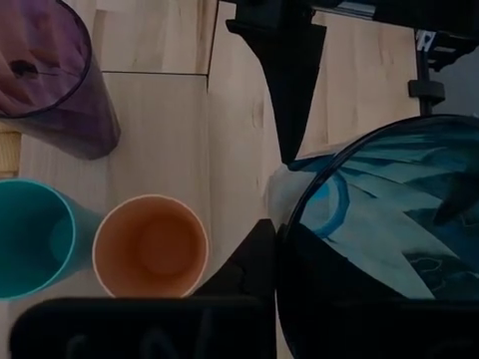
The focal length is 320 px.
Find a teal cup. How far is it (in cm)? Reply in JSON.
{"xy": [5, 239], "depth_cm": 24.4}
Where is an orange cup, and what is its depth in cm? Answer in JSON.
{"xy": [152, 247], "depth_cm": 33.3}
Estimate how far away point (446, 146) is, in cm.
11.4
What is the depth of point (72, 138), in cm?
25.7
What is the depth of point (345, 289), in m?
0.062
